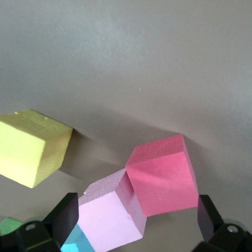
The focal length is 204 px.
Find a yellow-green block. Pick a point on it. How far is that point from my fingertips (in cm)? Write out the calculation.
Where the fingertips would meet: pixel (138, 205), depth ≈ 16.4 cm
Yellow-green block: pixel (24, 147), depth ≈ 20.7 cm
Ahead = object depth - fingertip depth = 20.7 - 16.4 = 4.3 cm
Right of the fingertips ≈ -12.0 cm
Down from the fingertips ≈ -4.2 cm
Distance = sqrt(ahead^2 + right^2 + down^2) = sqrt(4.3^2 + (-12.0)^2 + (-4.2)^2) = 13.4 cm
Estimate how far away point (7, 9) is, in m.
0.234
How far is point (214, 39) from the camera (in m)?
0.217
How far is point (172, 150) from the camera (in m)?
0.199
